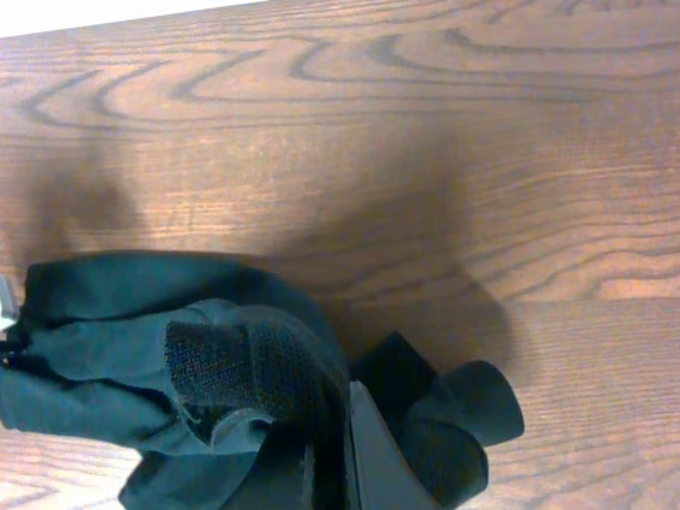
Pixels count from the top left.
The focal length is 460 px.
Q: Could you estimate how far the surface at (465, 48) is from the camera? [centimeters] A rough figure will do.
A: 48 cm
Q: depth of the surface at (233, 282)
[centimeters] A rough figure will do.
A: 44 cm
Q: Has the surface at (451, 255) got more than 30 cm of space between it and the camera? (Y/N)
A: Y
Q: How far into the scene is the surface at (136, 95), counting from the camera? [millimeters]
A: 522 mm
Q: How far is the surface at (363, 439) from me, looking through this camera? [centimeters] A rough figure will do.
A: 7 cm
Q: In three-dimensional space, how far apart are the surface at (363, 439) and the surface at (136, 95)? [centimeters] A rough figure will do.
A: 55 cm
